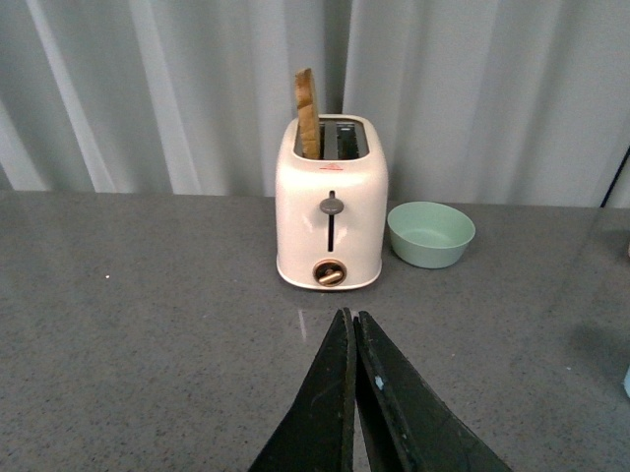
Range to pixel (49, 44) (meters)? 0.566 meters
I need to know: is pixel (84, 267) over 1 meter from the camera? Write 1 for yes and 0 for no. 0
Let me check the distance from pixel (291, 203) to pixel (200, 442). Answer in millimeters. 245 millimeters
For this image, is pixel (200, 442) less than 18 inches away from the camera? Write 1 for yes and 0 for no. 1
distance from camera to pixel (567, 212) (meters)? 0.676 meters
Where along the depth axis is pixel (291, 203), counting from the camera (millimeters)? 427 millimeters
